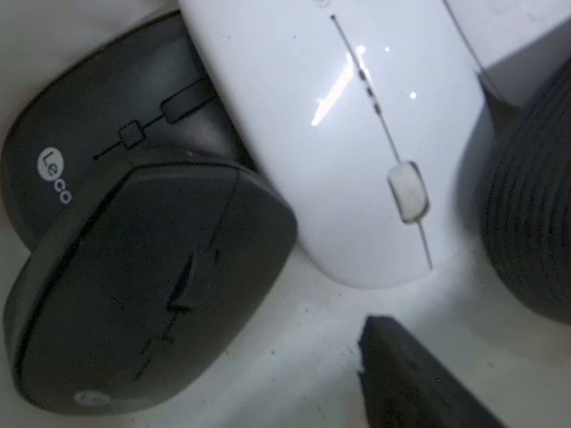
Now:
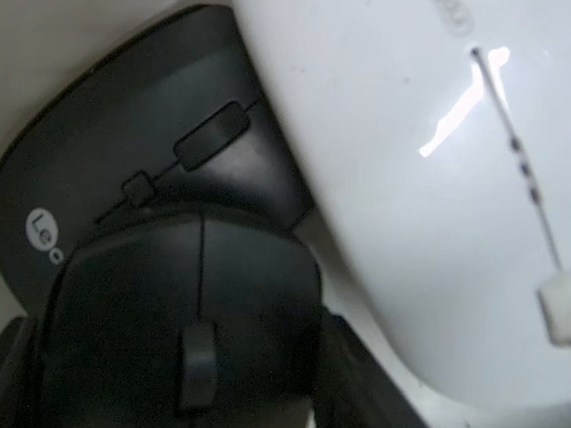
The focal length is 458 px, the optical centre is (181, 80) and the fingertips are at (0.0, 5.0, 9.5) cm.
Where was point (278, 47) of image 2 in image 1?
[212, 24]
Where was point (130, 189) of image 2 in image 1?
[125, 134]
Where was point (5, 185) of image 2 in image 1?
[23, 132]
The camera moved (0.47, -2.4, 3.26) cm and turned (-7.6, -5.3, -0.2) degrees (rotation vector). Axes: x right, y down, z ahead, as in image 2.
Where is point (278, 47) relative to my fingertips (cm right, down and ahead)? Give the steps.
In image 1: (212, 24)
Lens distortion: small
Corrected for the turn = (212, 24) rotated by (7.6, 5.3, 0.2) degrees = (257, -40)
Shift in y = -40 - 47 = -87 px
Pixels from centre = -40 - 80 = -120 px
Depth = (focal length × move down - pixels from centre × move ahead) / shift = (458 × (-2.4) - (-120) × 3.26) / (-87) = (-1099.2 - (-391.2)) / (-87) = -708 / (-87) = 8.1 cm
Right of the camera = (x - centre x) × depth / focal length = (278 - 181) × 8.1 / 458 = 1.7 cm
Down from the camera = (y - centre y) × depth / focal length = (47 - 80) × 8.1 / 458 = -0.6 cm
Offset = (right, down, depth) - fingertips = (1.7, -0.6, 8.1) - (0.0, 5.0, 9.5) = (1.7, -5.6, -1.4) cm
If I closed now, would that point be between the fingertips? no
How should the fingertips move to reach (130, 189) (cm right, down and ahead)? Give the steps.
In image 1: (125, 134)
Lens distortion: small
Corrected for the turn = (125, 134) rotated by (7.6, 5.3, 0.2) degrees = (168, 73)
Shift in y = 73 - 189 = -116 px
Pixels from centre = 73 - 80 = -7 px
Depth = (focal length × move down - pixels from centre × move ahead) / shift = (458 × (-2.4) - (-7) × 3.26) / (-116) = (-1099.2 - (-22.82)) / (-116) = -1076.38 / (-116) = 9.3 cm
Right of the camera = (x - centre x) × depth / focal length = (130 - 181) × 9.3 / 458 = -1.0 cm
Down from the camera = (y - centre y) × depth / focal length = (189 - 80) × 9.3 / 458 = 2.2 cm
Offset = (right, down, depth) - fingertips = (-1.0, 2.2, 9.3) - (0.0, 5.0, 9.5) = (-1.0, -2.8, -0.2) cm
If I closed now, would that point be between the fingertips? no
